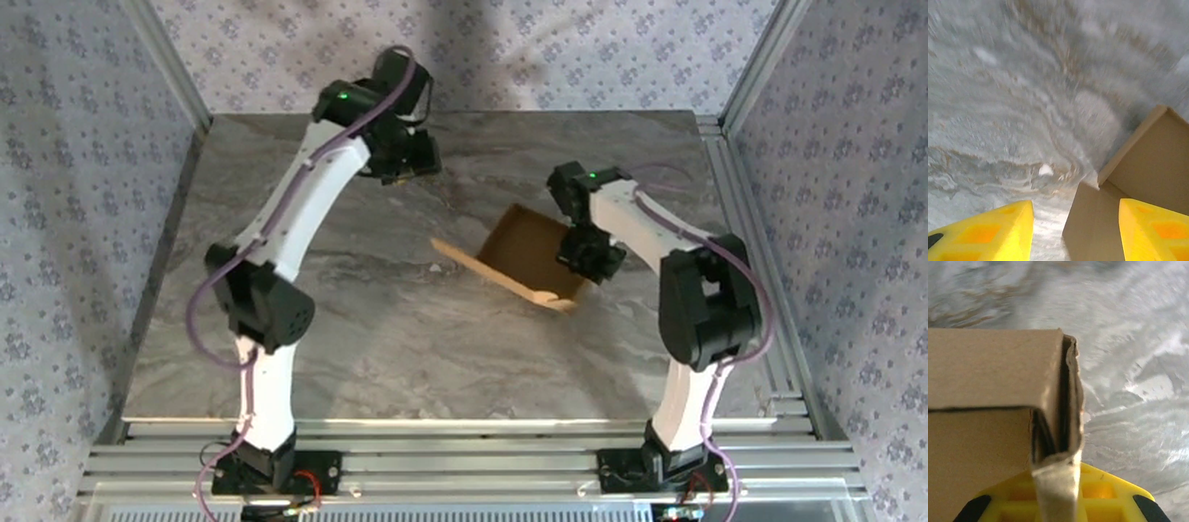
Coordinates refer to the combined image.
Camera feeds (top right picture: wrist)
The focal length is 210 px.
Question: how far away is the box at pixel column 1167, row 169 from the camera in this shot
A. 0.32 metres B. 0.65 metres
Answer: A.

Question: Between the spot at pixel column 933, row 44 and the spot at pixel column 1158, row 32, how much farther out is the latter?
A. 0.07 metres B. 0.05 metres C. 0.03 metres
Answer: B.

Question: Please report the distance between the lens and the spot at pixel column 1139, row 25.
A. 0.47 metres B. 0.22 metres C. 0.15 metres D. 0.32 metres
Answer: D.

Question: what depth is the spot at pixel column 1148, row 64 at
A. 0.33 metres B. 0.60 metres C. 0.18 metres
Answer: A.

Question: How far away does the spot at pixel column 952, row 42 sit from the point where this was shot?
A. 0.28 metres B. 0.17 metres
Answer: A.

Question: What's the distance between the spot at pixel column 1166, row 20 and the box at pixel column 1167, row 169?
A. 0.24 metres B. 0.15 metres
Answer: A.

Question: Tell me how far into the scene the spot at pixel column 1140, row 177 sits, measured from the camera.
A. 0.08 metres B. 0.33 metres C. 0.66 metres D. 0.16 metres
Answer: B.

